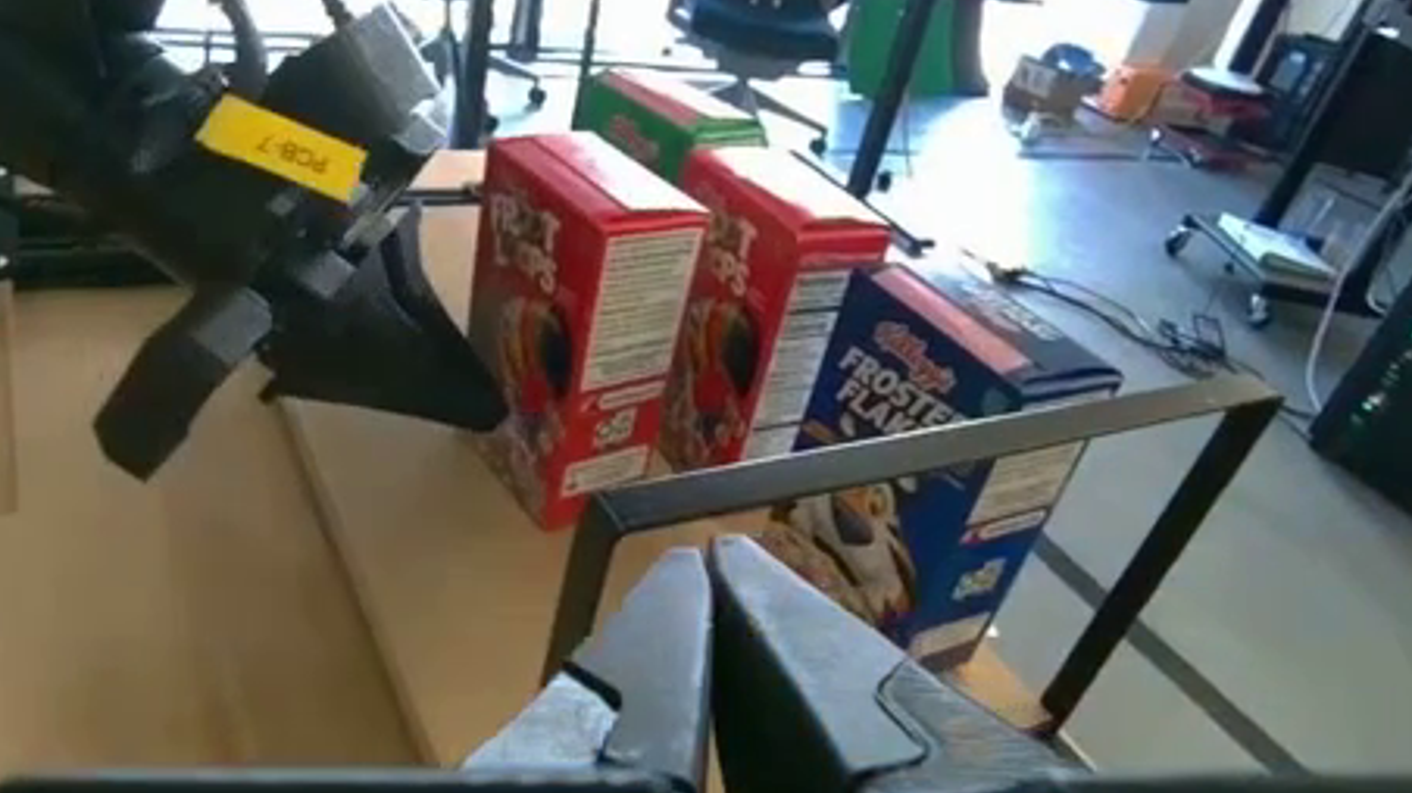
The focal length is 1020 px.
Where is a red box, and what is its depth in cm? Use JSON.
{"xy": [591, 229], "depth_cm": 30.5}
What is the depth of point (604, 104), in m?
0.425
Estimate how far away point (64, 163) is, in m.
0.293
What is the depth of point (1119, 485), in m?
2.175
